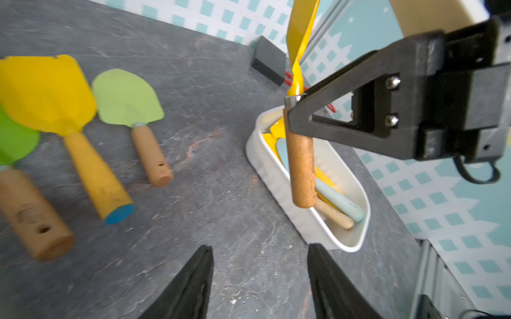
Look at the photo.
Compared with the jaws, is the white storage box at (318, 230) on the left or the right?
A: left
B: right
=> B
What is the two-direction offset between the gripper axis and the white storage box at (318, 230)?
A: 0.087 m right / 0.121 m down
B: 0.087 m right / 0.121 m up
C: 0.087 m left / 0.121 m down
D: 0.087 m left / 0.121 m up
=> A
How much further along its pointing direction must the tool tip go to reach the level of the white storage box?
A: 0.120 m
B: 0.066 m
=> A
